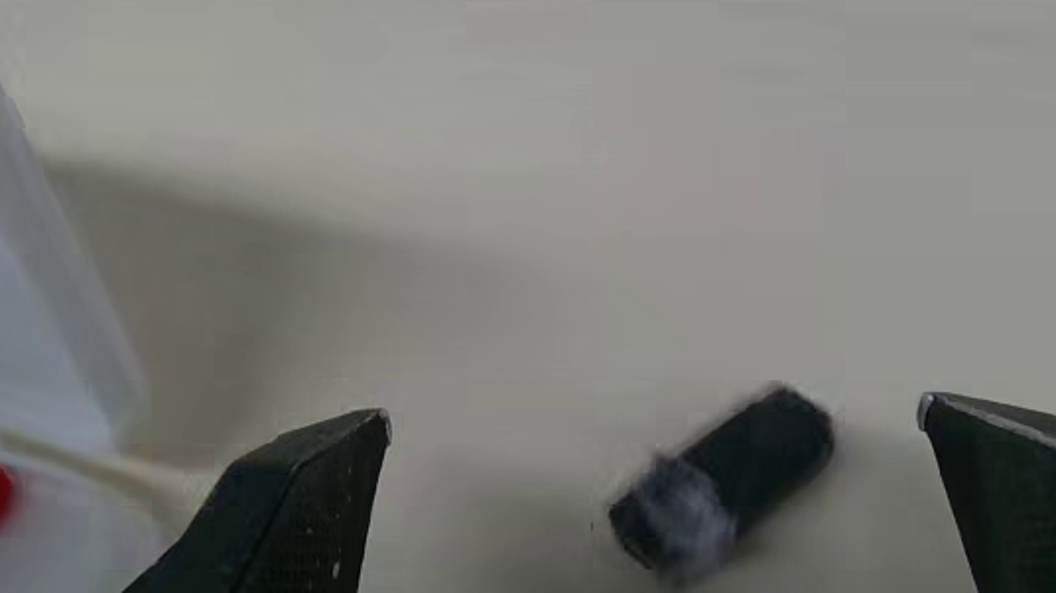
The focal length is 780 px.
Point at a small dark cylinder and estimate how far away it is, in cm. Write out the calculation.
Position in the image: (722, 479)
Edge pixels: (637, 562), (805, 398)
Size in the image = sqrt((805 - 637)**2 + (562 - 398)**2) = 235 px
Real size ~ 3.8 cm
Distance = focal length * real size / size in the image = 780 * 3.8 / 235 = 12.6 cm
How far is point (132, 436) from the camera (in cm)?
14.7
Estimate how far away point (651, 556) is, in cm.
11.9
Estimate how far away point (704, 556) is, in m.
0.120
